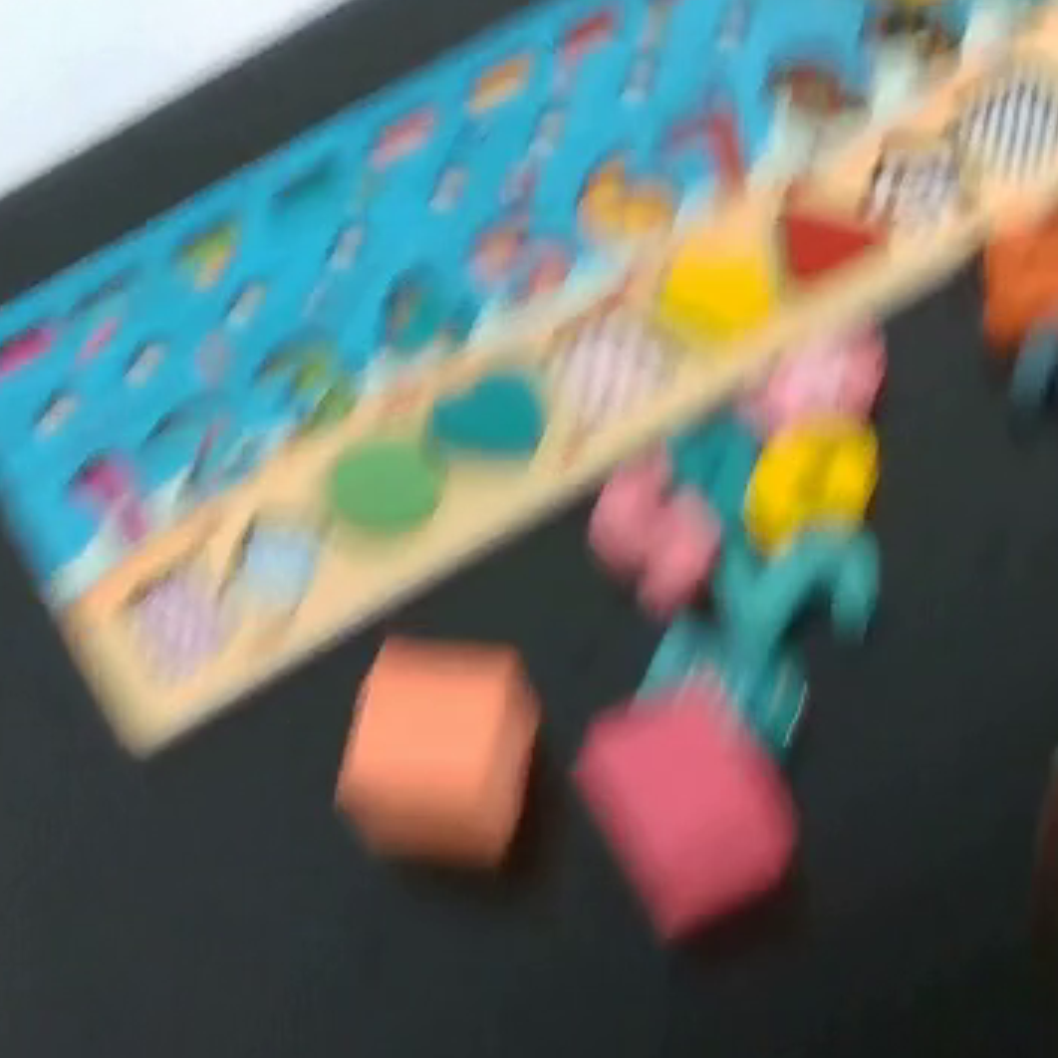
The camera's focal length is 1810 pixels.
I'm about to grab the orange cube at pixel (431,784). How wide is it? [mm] roughly 45 mm
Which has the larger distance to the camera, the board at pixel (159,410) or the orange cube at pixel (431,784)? The board sits farther back.
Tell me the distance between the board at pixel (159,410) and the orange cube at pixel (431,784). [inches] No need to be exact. The distance is about 7 in.
